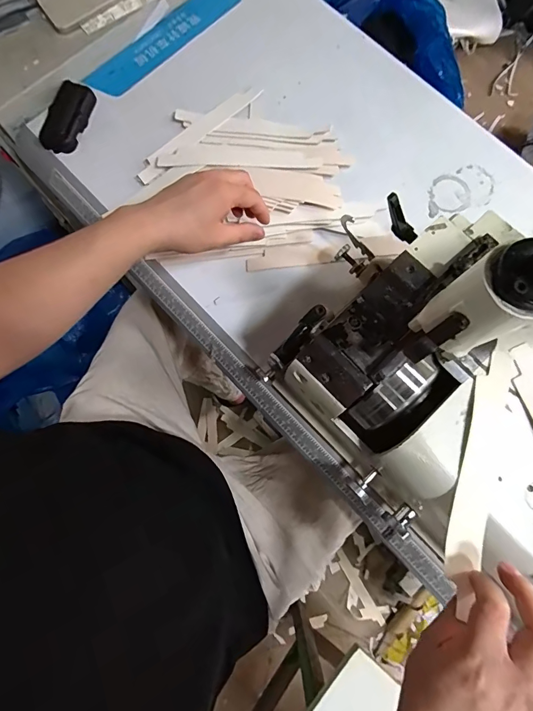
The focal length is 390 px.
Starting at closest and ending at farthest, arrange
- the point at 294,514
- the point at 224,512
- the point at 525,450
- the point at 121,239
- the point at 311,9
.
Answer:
the point at 525,450 → the point at 121,239 → the point at 224,512 → the point at 294,514 → the point at 311,9

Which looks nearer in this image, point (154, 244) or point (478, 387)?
point (478, 387)

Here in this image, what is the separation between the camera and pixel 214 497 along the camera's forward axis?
50.4cm

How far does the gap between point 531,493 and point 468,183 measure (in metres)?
0.432

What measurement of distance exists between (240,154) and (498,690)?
24.65 inches

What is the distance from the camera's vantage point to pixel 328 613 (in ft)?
3.571

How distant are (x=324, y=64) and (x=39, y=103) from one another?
429 millimetres

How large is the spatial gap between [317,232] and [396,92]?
10.61 inches

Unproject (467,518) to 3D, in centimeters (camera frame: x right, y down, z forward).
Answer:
(17.6, 14.2, 34.0)

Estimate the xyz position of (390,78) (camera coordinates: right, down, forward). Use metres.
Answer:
(0.191, -0.425, 0.599)

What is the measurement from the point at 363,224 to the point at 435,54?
101.5 centimetres

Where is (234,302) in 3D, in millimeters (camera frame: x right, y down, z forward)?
(-44, -73, 535)

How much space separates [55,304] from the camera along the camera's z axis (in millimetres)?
381

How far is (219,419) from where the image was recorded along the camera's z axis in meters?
1.190

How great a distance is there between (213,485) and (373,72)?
2.155ft

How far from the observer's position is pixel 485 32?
137.5cm

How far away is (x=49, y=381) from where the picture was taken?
1037mm

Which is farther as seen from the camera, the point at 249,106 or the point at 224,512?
the point at 249,106

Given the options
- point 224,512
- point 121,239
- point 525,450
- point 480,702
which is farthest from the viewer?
point 224,512

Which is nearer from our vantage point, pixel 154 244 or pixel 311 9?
pixel 154 244

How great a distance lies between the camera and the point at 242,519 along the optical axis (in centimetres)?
51.6

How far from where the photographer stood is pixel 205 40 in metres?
0.612

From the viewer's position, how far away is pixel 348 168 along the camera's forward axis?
0.562 meters
